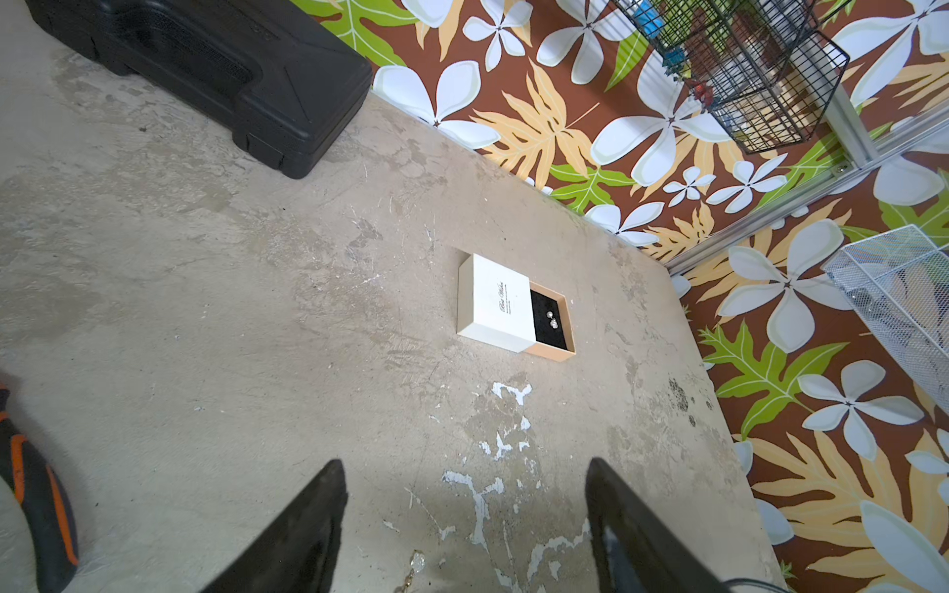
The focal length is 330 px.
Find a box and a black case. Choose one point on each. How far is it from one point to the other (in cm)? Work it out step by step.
Box: pixel (509, 310), depth ~ 40.0 cm
Black case: pixel (245, 58), depth ~ 30.9 cm
Gap across the image ~ 34.0 cm
Depth gap = 40.0 - 30.9 = 9.1 cm
Total distance = sqrt(gap across the image**2 + depth gap**2) = sqrt(34.0**2 + 9.1**2) = 35.2 cm
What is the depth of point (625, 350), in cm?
57.4
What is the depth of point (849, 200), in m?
0.662
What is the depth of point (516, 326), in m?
0.393
